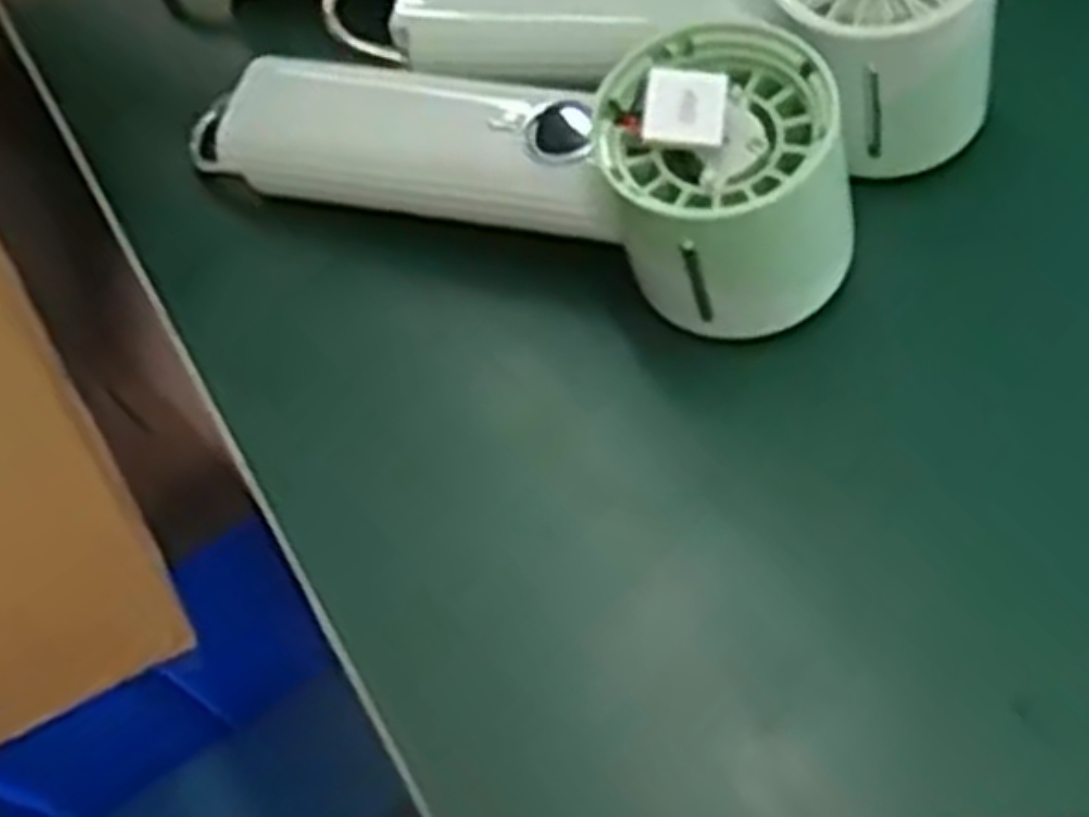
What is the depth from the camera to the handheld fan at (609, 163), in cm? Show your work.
Opposite edges: (190, 159), (841, 114)
Physical size across the view ≈ 17.8 cm
Size in pixels = √((841 - 190)² + (159 - 114)²) = 653 px
Focal length ≈ 1370 px
Depth = focal length · physical size / size in pixels = 1370 · 17.8 / 653 = 37.3 cm
